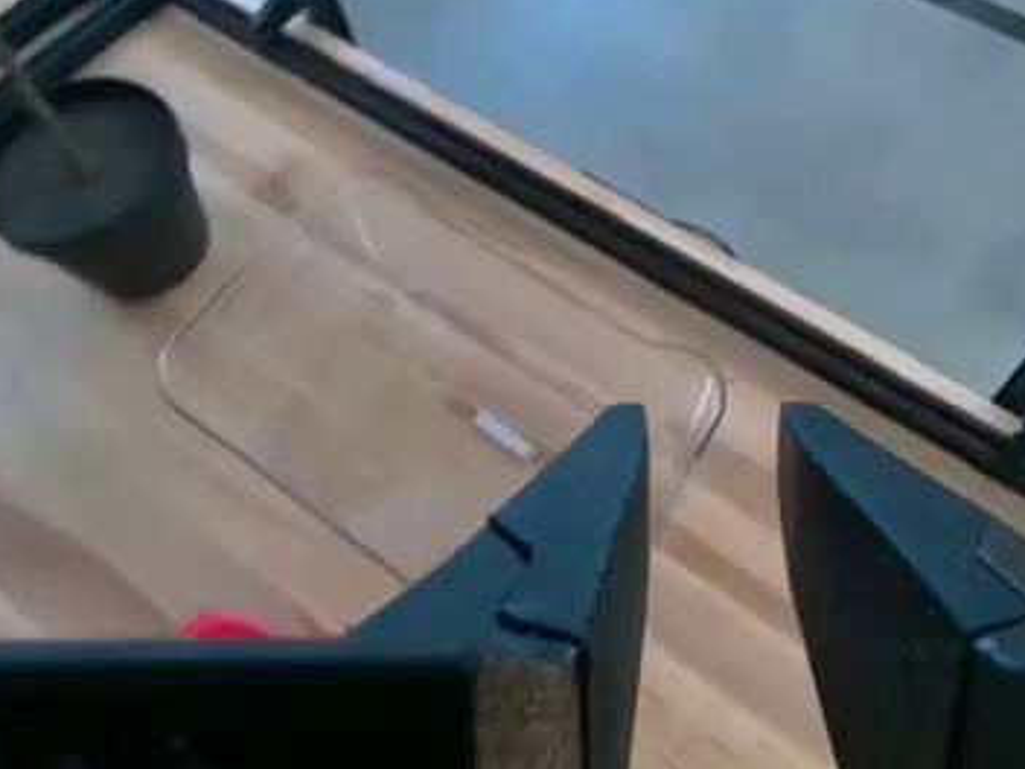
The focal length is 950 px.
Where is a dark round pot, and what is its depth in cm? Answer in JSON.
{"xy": [94, 190], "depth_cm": 54.8}
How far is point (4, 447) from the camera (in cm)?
55.5
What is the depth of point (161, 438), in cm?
55.8
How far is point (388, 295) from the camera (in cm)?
60.7
